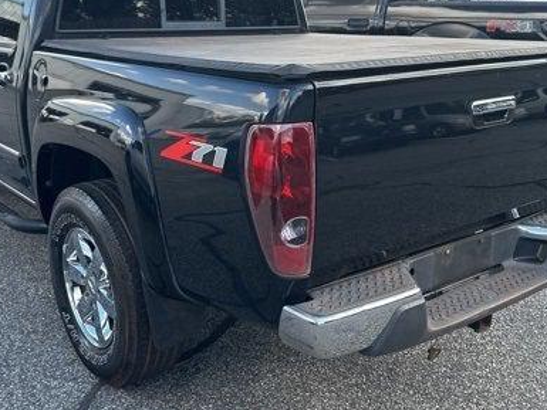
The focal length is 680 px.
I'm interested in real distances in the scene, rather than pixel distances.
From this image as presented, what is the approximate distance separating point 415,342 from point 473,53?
1106 millimetres

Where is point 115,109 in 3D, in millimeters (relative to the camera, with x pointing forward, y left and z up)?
(2589, 606, 366)

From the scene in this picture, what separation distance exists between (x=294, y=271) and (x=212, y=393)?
105cm

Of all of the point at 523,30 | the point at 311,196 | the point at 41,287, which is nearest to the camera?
the point at 311,196

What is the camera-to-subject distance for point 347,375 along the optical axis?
3.11 m

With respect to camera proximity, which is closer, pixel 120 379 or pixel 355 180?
pixel 355 180

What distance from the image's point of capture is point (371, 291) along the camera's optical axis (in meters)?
2.28

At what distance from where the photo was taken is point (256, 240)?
7.00 feet

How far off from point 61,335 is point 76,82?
1.33 meters

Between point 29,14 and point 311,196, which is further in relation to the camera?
point 29,14

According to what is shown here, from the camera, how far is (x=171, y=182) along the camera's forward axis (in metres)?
2.35

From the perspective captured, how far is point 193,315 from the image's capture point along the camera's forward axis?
2685mm

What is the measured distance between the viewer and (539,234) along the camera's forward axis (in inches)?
113

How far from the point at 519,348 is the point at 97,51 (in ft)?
7.97

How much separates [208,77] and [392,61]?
62 cm

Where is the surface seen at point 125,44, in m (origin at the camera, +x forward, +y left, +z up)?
(3.19, 0.70, 0.76)

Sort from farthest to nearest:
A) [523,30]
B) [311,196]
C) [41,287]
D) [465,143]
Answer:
[523,30], [41,287], [465,143], [311,196]

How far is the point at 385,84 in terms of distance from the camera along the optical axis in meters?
2.21

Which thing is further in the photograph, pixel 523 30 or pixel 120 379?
pixel 523 30

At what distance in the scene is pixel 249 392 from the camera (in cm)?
296

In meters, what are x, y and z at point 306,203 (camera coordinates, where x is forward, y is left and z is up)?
(2.10, -0.10, 0.00)

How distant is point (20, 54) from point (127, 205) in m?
1.29

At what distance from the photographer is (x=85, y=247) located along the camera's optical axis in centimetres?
297
